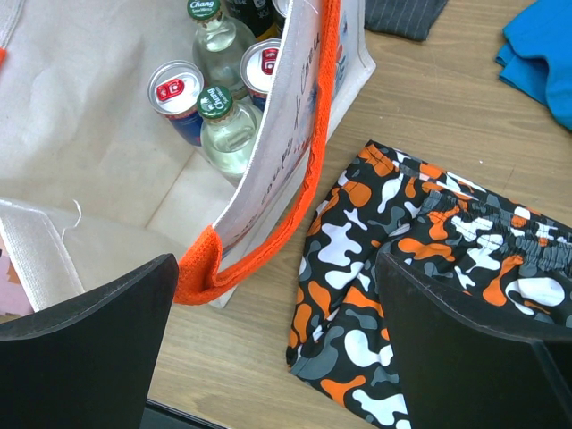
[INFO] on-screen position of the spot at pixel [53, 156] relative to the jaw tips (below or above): above
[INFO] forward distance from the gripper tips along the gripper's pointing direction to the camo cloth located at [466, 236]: 5 inches
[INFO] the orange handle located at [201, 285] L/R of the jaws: left
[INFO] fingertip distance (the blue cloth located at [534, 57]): 16 inches
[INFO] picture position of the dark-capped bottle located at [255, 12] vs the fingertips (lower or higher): higher
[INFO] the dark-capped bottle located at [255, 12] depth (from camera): 13 inches
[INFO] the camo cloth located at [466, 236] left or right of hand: right
